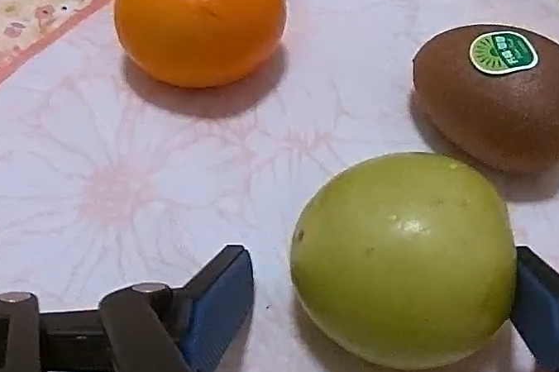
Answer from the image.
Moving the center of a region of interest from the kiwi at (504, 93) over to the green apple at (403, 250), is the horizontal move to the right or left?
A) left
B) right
A
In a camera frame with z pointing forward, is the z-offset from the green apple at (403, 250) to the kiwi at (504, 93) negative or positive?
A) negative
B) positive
B
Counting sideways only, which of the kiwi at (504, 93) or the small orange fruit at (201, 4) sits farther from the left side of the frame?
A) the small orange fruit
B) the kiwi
B
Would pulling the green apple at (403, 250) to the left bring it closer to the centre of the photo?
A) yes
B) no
A
